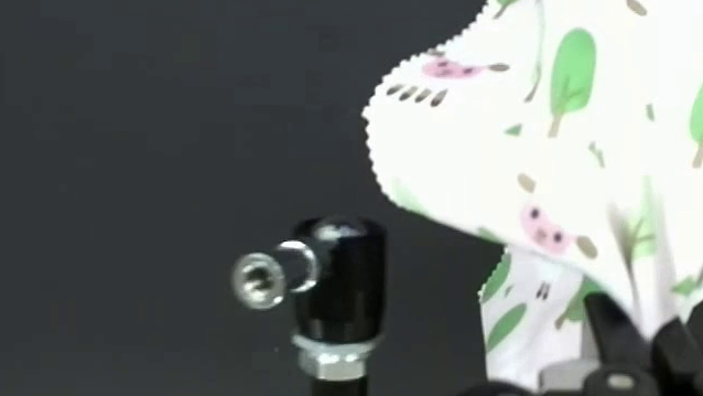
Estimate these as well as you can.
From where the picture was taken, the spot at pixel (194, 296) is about 56 centimetres away.
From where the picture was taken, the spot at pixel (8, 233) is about 59 centimetres away.
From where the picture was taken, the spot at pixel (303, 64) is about 49 centimetres away.
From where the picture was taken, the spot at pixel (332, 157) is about 50 centimetres away.
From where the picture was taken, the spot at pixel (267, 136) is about 51 centimetres away.
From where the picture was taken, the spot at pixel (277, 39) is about 49 centimetres away.
